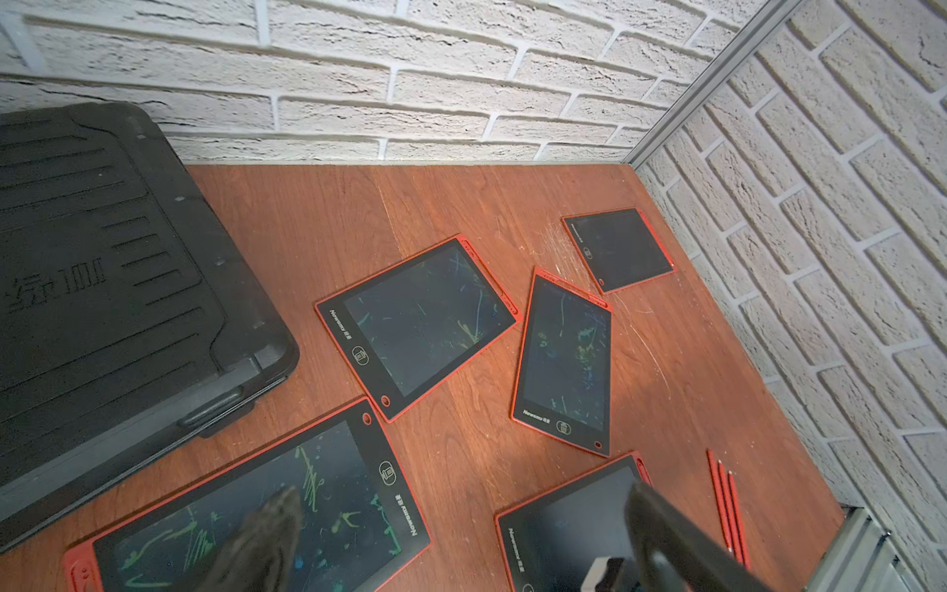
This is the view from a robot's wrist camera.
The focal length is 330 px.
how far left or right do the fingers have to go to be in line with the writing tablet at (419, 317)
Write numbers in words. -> Left: six centimetres
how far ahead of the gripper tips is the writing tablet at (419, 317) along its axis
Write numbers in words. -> Twenty-nine centimetres
